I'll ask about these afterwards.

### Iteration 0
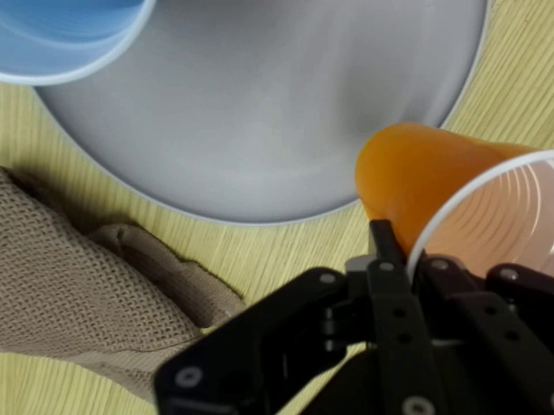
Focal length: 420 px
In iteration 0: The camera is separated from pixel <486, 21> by 24 cm.

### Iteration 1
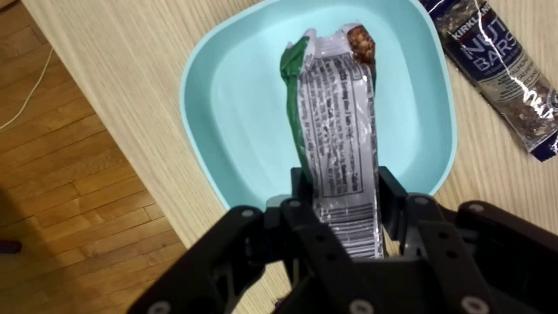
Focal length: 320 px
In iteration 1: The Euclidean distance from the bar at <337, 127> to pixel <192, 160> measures 17 cm.
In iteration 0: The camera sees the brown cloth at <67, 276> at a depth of 29 cm.
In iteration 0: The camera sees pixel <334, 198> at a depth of 30 cm.
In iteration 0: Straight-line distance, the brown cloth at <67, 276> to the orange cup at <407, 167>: 23 cm.
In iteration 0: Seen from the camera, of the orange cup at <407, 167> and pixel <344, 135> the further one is pixel <344, 135>.
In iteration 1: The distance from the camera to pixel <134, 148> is 27 cm.
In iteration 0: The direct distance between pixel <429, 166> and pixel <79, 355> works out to 29 cm.
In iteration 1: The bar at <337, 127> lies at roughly 14 cm from the camera.
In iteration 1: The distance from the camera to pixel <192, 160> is 27 cm.
